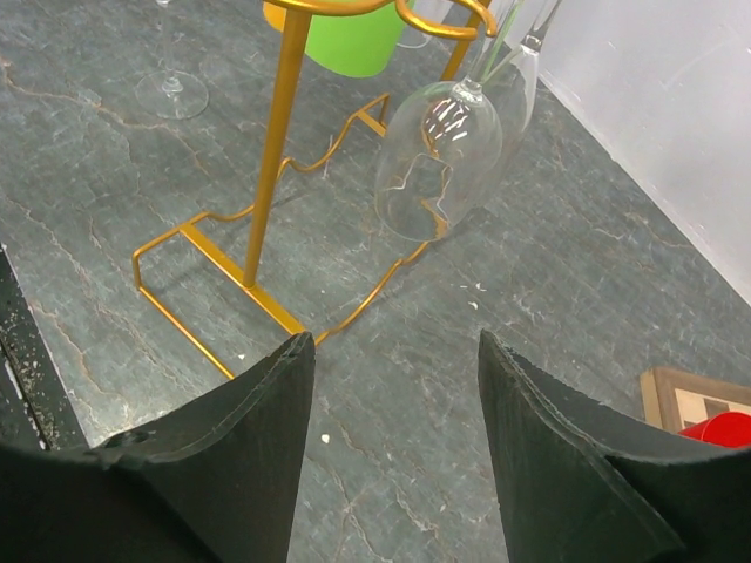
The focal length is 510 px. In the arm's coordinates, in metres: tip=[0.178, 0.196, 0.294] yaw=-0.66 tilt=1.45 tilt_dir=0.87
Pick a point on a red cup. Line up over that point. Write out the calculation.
Red cup: at (732, 431)
Going straight down, the gripper lands at: (294, 498)
Gap right in the picture ≈ 0.265 m
Gap up in the picture ≈ 0.027 m
Picture right, in the arm's axes = (cos(yaw), sin(yaw)) = (cos(-0.66), sin(-0.66)) = (0.790, -0.613)
Picture up, in the arm's axes = (-sin(yaw), cos(yaw)) = (0.613, 0.790)
Move = gap right × picture right + gap up × picture up = 0.265 × (0.790, -0.613) + 0.027 × (0.613, 0.790) = (0.226, -0.141) m
New position = tip + move = (0.178, 0.196) + (0.226, -0.141) = (0.404, 0.055) m
Length of the move = √(0.226² + (-0.141)²) = 0.266 m
Lined up already (within 0.02 m)? 0.266 ≥ 0.02, so no
